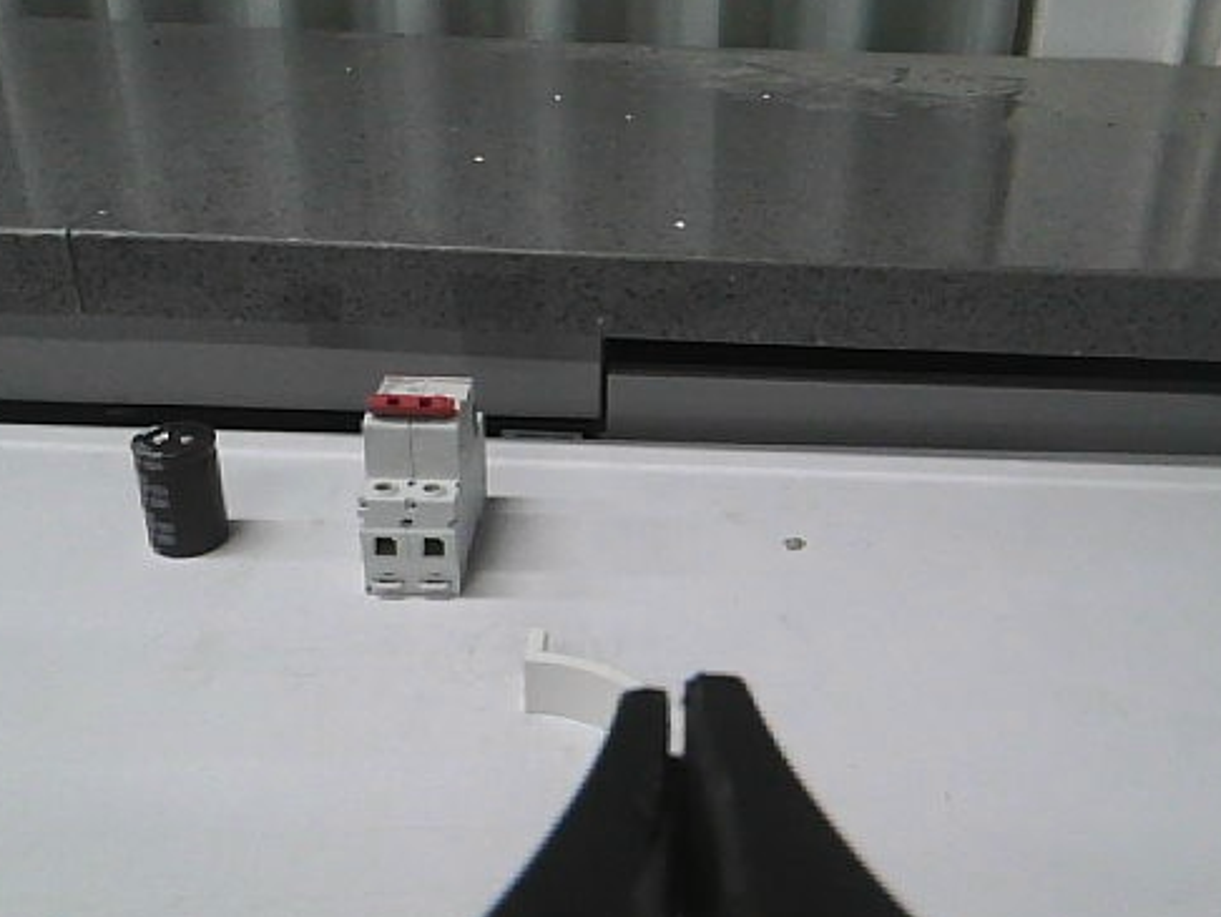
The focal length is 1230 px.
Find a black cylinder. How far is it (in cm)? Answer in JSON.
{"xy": [174, 455], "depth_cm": 47.0}
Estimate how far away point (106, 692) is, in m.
0.414
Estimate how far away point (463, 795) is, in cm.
37.5
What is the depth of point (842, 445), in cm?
59.6
